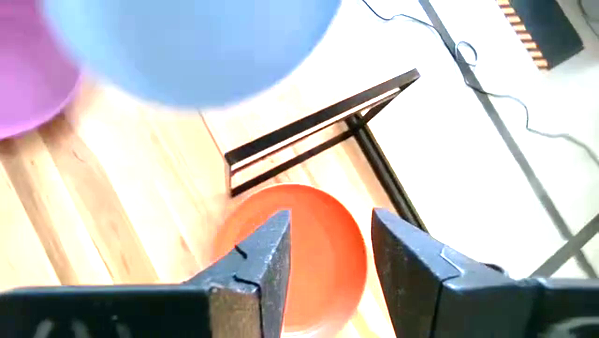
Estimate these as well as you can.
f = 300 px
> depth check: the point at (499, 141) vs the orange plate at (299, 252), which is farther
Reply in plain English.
The point at (499, 141) is deeper.
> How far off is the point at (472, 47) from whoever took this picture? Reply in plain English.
That's 1.771 m.
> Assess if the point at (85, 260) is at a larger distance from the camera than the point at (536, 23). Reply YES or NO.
NO
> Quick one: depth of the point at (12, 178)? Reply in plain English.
Maybe 0.340 m.
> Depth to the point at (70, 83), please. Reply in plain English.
The point at (70, 83) sits about 0.361 m away.
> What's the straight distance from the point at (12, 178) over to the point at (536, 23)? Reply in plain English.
2.601 m
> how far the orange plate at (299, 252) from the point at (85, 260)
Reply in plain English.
Roughly 0.251 m.
